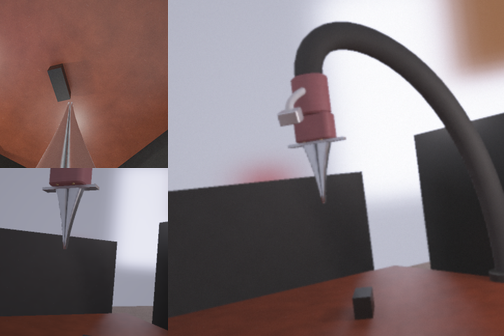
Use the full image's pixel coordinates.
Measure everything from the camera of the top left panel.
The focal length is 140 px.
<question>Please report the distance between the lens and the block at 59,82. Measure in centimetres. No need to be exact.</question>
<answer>36</answer>
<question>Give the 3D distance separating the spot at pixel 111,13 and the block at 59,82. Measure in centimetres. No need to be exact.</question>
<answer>21</answer>
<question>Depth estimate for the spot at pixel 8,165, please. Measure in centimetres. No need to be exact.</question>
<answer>63</answer>
